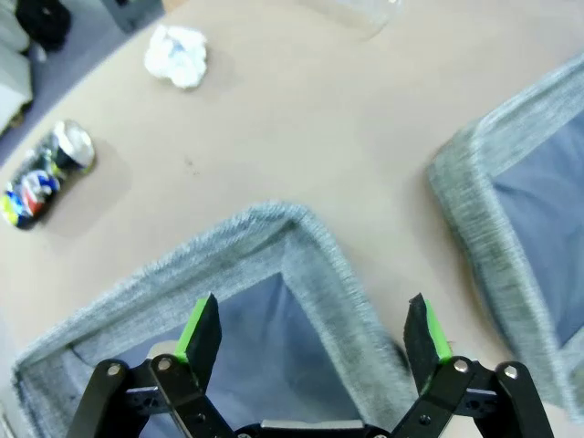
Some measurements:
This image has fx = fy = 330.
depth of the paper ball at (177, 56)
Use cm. 24.4 cm
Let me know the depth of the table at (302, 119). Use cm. 25.0 cm
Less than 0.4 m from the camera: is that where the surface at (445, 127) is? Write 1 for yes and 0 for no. 1
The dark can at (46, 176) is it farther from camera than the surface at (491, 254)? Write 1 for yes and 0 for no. 1
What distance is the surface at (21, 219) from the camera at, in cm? 24.1 cm
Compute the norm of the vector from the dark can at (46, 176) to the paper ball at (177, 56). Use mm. 160 mm
